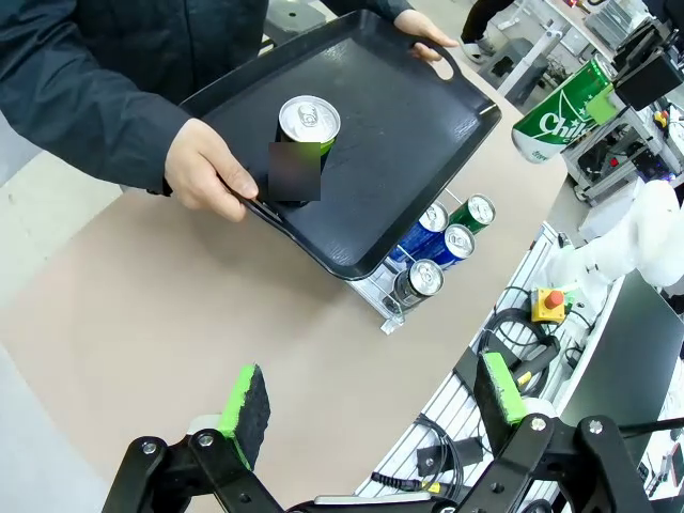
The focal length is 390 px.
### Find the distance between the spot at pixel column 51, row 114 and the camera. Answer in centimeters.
34 centimeters.

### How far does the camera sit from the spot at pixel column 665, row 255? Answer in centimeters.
57 centimeters.

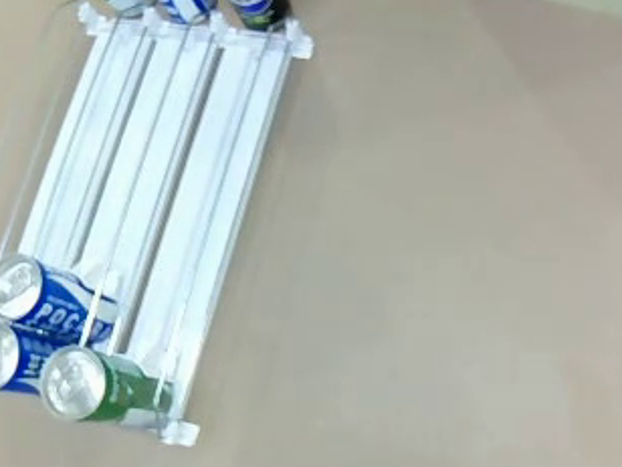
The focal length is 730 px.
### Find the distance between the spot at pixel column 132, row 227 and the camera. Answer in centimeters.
65 centimeters.

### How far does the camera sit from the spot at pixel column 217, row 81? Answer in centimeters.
68 centimeters.

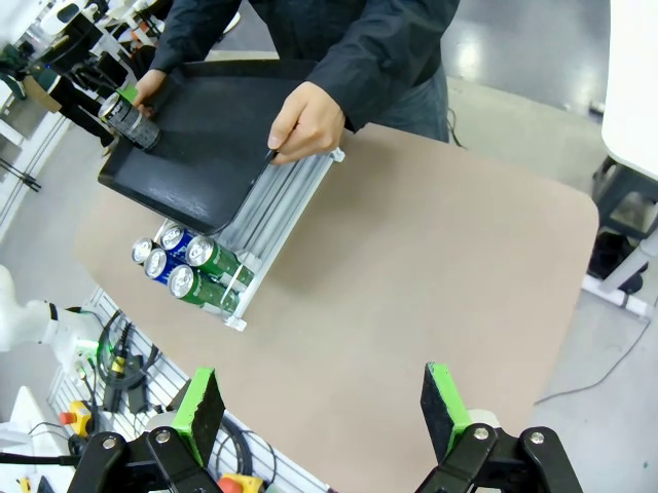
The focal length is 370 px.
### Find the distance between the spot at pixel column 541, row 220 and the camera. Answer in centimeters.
53 centimeters.

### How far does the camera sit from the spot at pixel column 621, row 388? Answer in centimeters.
103 centimeters.

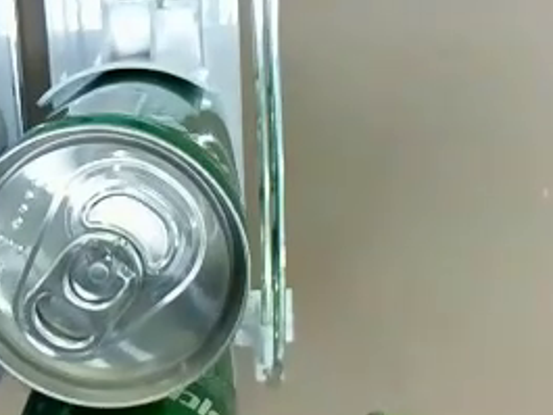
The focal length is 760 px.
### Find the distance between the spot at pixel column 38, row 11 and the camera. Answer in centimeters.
24 centimeters.

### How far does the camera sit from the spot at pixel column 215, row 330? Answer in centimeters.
13 centimeters.

